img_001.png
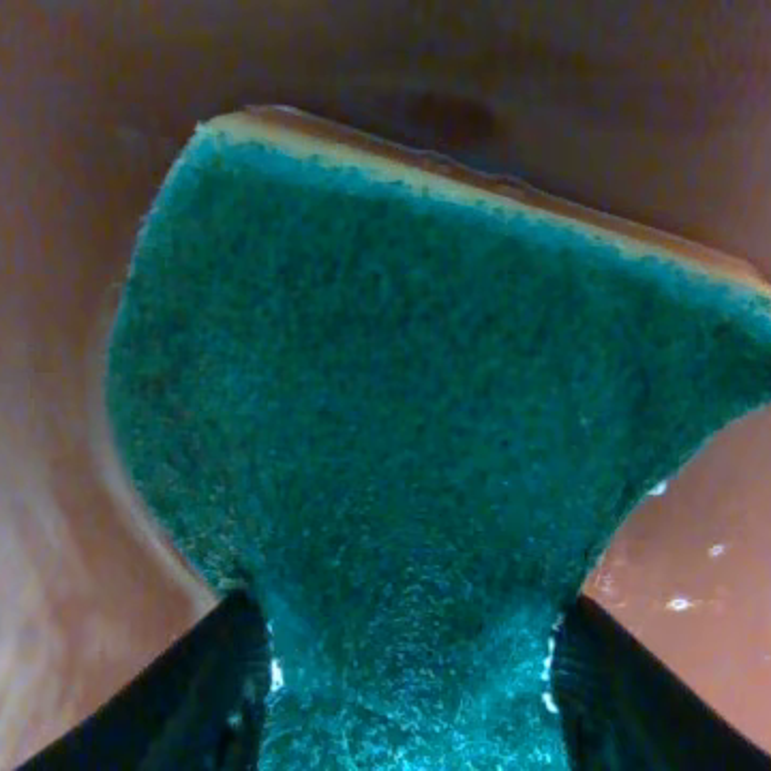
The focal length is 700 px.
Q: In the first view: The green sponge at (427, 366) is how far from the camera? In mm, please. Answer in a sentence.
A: The distance from the camera to the green sponge at (427, 366) is 76 mm.
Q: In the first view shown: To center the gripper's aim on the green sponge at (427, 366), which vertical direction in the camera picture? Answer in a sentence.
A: Seen from the hand camera, aiming at the green sponge at (427, 366) calls for a shift up.
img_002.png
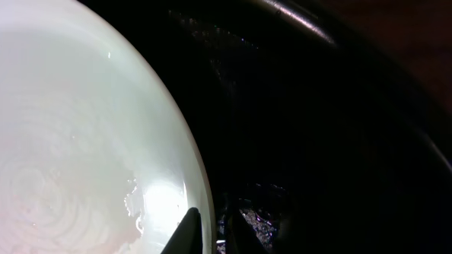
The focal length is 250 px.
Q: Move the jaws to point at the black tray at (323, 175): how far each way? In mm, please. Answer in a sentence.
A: Aligning the claw with the black tray at (323, 175) in the tool frame takes 46 mm right and 17 mm up.
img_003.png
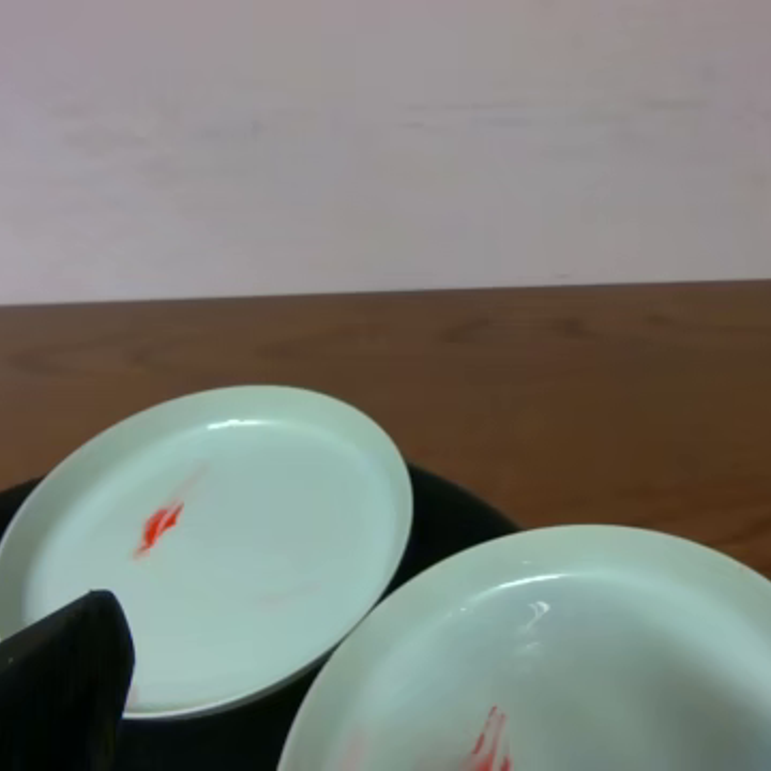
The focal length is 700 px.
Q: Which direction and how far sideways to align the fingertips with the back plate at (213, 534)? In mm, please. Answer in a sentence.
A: The lateral shift required before the jaws line up with the back plate at (213, 534) is 114 mm left.
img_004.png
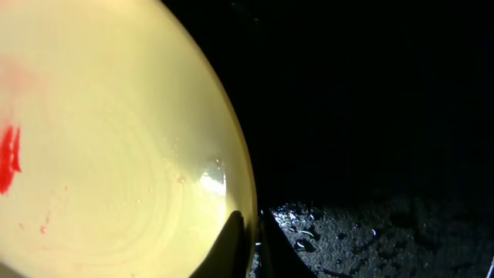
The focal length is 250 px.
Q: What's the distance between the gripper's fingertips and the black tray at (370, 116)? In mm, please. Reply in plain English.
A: Distance from the fingertips to the black tray at (370, 116): 62 mm.
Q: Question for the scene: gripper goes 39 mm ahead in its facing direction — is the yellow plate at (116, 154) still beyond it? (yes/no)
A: No.
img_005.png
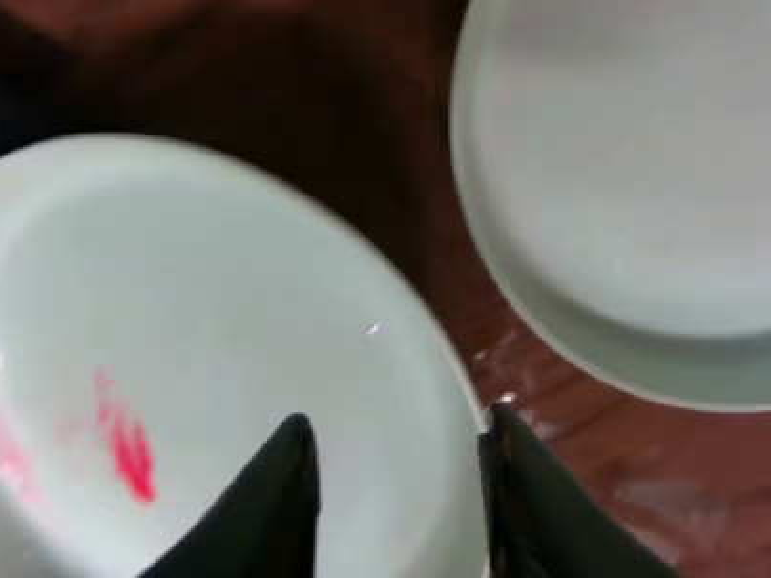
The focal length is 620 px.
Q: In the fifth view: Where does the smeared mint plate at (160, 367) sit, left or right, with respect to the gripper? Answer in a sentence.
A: To bring the tool in line with the smeared mint plate at (160, 367), nudge it left.
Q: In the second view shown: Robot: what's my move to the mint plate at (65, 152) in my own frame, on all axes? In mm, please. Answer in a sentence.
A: Getting the fingertips onto the mint plate at (65, 152) requires moving 69 mm left, 14 mm up and 34 mm forward.
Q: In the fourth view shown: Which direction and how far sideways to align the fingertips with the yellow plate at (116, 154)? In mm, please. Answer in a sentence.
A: The horizontal offset in the image from the tool tip to the yellow plate at (116, 154) is 59 mm left.
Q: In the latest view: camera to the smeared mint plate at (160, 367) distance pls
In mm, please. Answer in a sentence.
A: Measured from the camera, the smeared mint plate at (160, 367) is 199 mm away.
